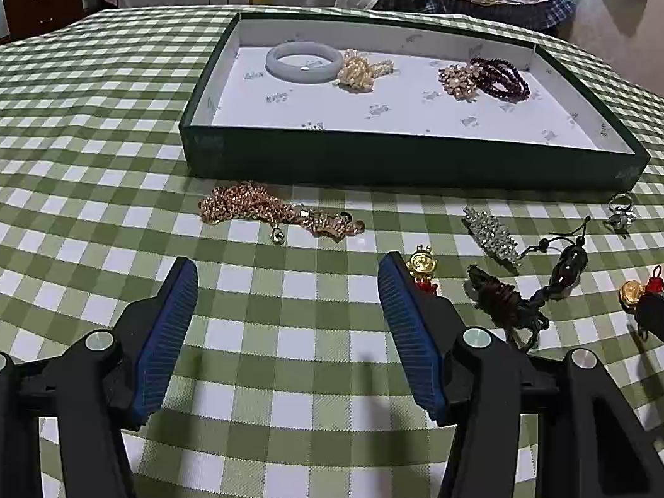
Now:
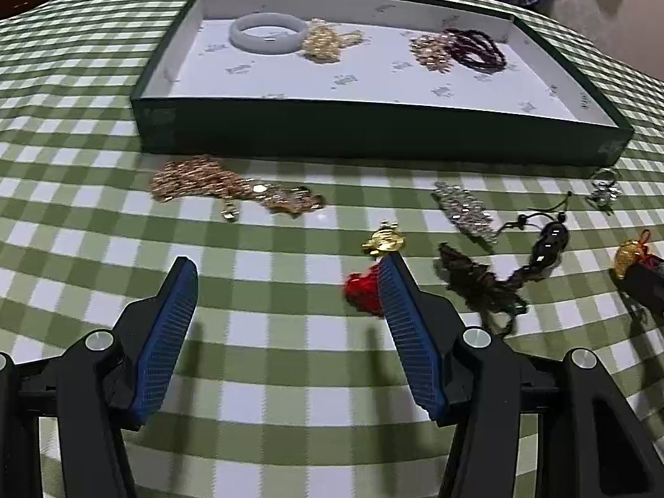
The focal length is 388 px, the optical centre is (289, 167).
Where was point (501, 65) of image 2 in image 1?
[525, 94]
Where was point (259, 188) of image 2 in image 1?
[303, 213]
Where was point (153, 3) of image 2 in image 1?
[188, 28]
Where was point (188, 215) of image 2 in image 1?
[237, 237]
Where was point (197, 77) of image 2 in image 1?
[238, 104]
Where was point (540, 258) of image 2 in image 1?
[560, 278]
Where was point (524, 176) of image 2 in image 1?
[546, 202]
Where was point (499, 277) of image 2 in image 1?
[523, 296]
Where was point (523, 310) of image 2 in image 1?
[545, 326]
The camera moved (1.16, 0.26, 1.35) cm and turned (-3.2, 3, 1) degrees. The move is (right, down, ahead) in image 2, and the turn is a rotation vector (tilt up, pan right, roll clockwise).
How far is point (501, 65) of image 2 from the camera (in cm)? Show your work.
Match in image 1: (525, 94)
Lens distortion: too large to triangulate
Estimated depth: about 31.0 cm
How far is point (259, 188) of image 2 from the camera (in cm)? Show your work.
Match in image 1: (303, 213)
Lens distortion: small
Corrected for the turn = (303, 213) rotated by (3.2, -3, -1) degrees = (283, 191)
Parallax in x = 283 - 259 = 24 px
Pixels from centre = 283 - 289 = -6 px
Depth = (focal length * move right - pixels from centre * move ahead) / parallax = (388 * 1.16 - (-6) * 1.35) / 24 = (450.08 - (-8.1)) / 24 = 458.18 / 24 = 19.1 cm
